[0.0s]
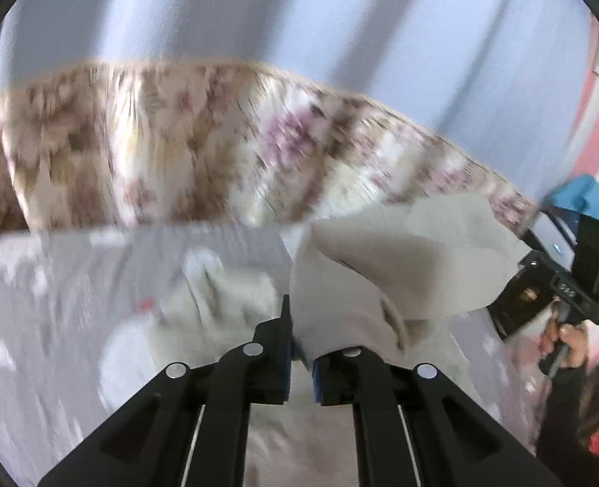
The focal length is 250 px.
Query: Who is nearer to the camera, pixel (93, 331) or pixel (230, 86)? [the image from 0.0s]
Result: pixel (93, 331)
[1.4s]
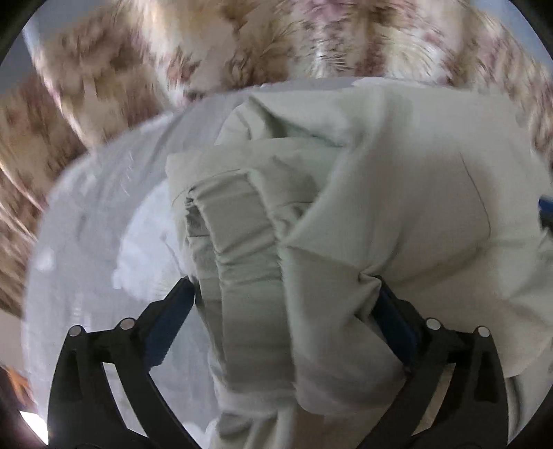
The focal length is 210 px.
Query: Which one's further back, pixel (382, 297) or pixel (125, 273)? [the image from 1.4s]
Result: pixel (125, 273)
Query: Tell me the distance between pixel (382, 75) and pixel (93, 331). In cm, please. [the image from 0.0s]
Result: 60.2
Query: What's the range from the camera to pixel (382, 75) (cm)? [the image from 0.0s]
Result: 36.8
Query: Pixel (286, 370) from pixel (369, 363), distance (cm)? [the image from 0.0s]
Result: 2.7
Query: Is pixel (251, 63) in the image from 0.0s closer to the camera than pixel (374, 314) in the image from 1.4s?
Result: No.
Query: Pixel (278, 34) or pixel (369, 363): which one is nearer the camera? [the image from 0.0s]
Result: pixel (369, 363)
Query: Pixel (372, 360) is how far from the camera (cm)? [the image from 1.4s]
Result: 6.6
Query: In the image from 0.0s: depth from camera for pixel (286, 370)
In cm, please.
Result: 7.4
